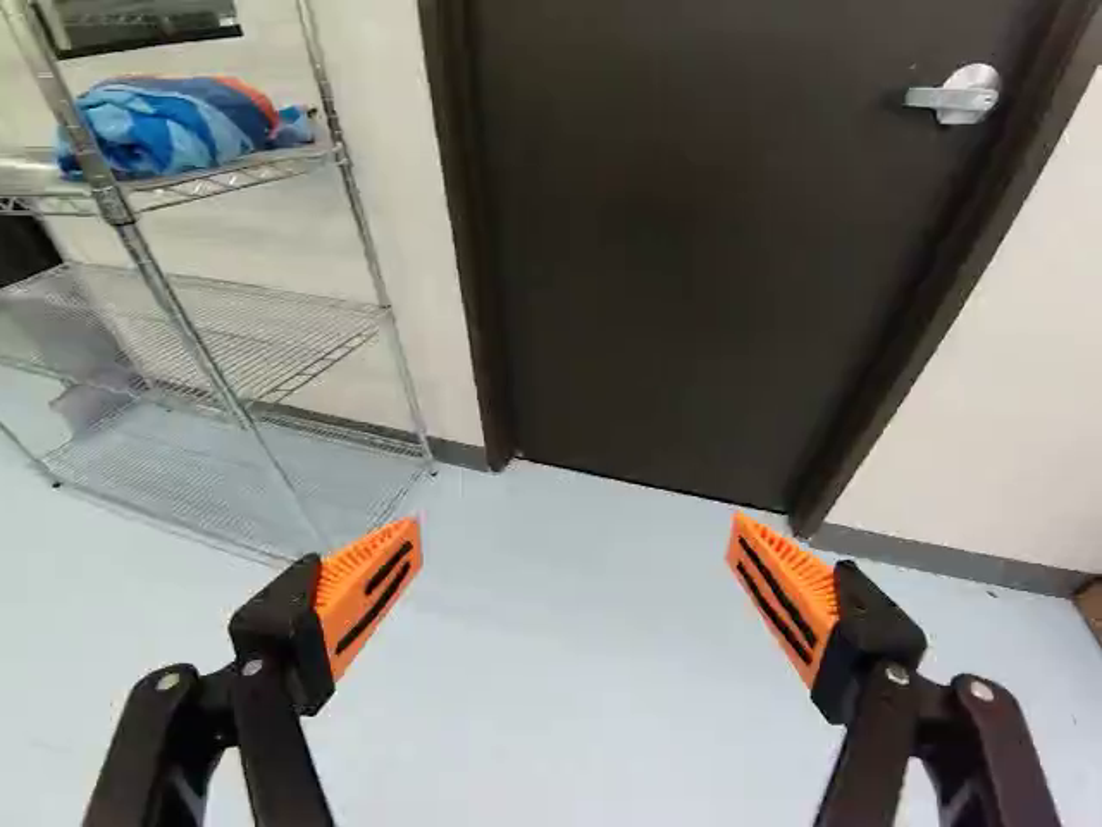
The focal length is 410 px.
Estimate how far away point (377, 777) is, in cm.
72.1
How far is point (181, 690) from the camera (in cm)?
9.4
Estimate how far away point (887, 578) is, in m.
1.034
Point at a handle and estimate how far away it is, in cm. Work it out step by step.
Position in the image: (956, 95)
Endpoints: (947, 78), (967, 125)
Span in the image = sqrt((967 - 947)^2 + (125 - 78)^2) = 51 px
True span ≈ 7.1 cm
Depth = focal length * true span / span in the image = 410 * 7.1 / 51 = 57.1 cm
